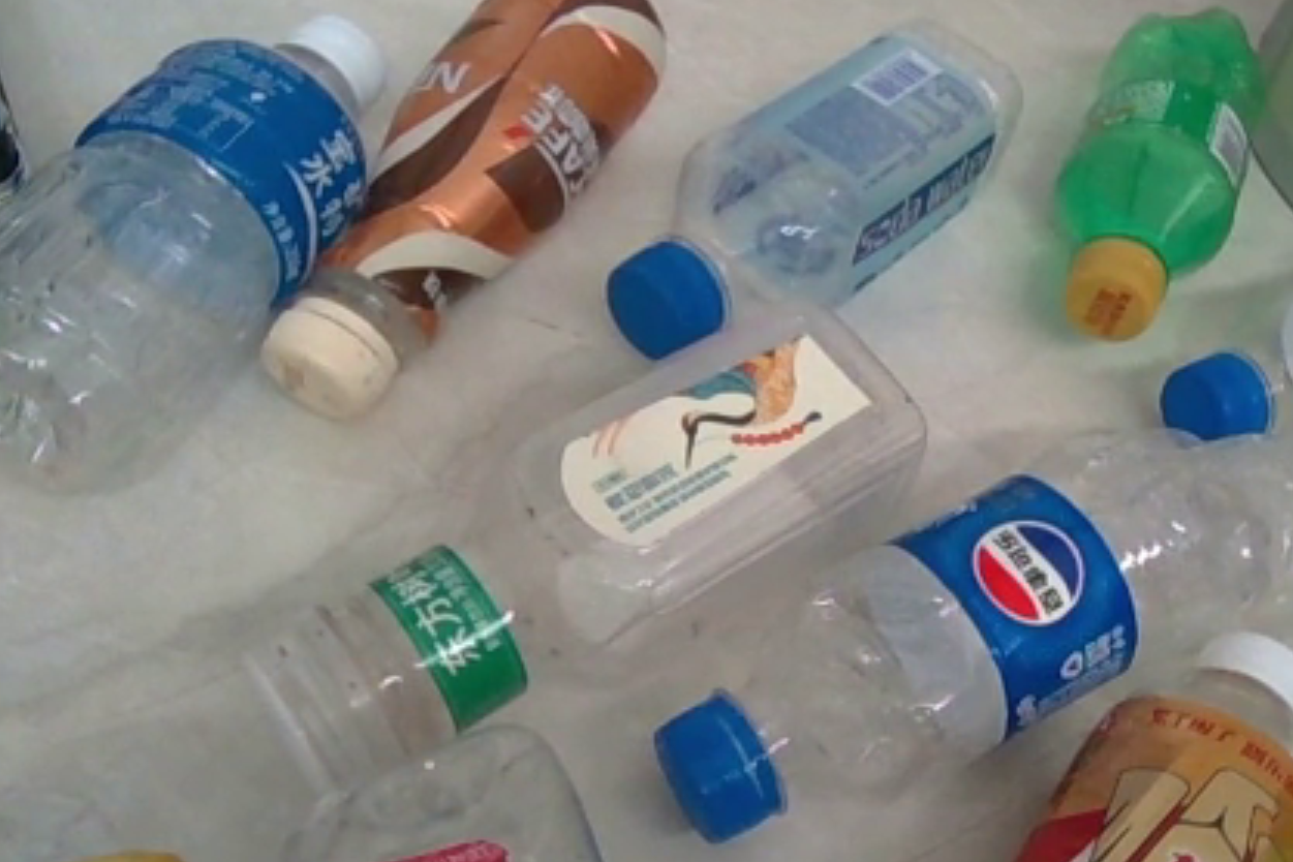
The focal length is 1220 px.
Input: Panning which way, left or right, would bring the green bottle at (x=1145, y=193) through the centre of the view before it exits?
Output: Right
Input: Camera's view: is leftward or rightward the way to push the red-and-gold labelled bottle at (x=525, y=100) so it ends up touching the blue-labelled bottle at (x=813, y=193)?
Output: Rightward
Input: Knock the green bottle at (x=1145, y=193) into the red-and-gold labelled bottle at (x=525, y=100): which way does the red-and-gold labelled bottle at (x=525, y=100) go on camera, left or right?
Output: Left
